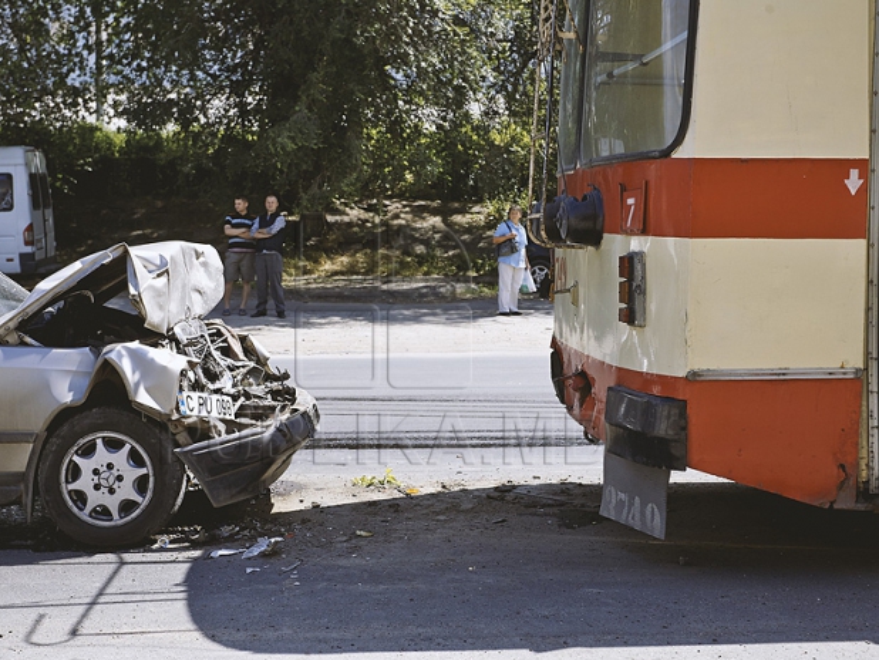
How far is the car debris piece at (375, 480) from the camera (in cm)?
714.1
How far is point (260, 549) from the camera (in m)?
5.67
